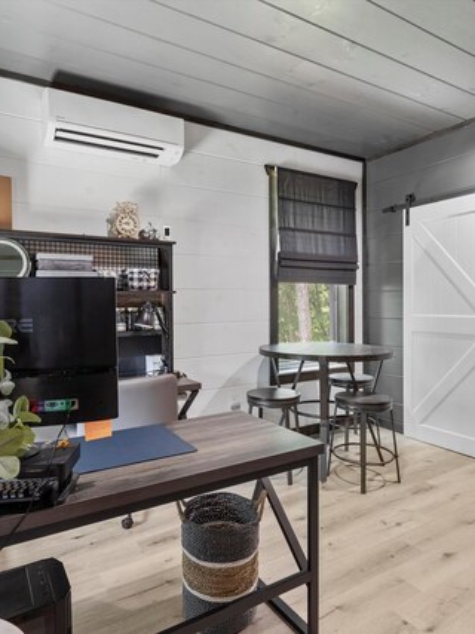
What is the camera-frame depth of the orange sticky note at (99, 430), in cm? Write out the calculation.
Edge pixels: (83, 432), (113, 428)
Real span across the line of sight ≈ 8.9 cm
Apparent span = √((113 − 83)² + (432 − 428)²) = 30 px
Focal length ≈ 450 px
Distance from the camera = focal length × real span ÷ apparent span = 450 × 8.9 ÷ 30 = 133.5 cm
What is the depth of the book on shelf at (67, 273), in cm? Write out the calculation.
Edge pixels: (35, 273), (99, 274)
Real span across the line of sight ≈ 38.5 cm
Apparent span = √((99 − 35)² + (274 − 273)²) = 64 px
Distance from the camera = focal length × real span ÷ apparent span = 450 × 38.5 ÷ 64 = 270.7 cm
